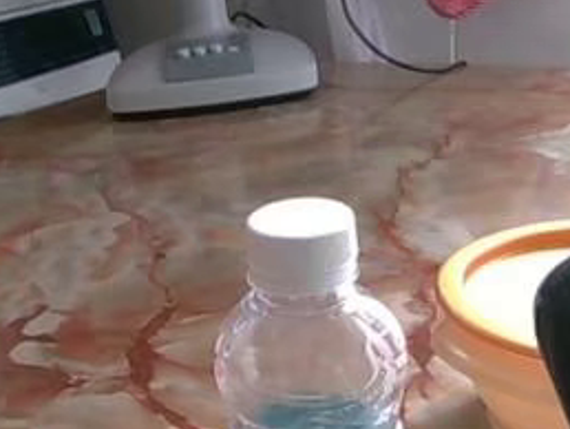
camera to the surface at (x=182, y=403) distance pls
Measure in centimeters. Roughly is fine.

The surface at (x=182, y=403) sits about 41 centimeters away.

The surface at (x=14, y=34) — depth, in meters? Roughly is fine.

Estimated at 1.20 meters.

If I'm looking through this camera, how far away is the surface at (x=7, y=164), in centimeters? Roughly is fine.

Looks like 84 centimeters.

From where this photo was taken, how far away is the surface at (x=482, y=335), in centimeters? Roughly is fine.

33 centimeters.

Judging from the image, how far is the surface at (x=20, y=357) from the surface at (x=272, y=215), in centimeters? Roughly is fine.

28 centimeters

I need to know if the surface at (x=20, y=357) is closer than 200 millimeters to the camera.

No

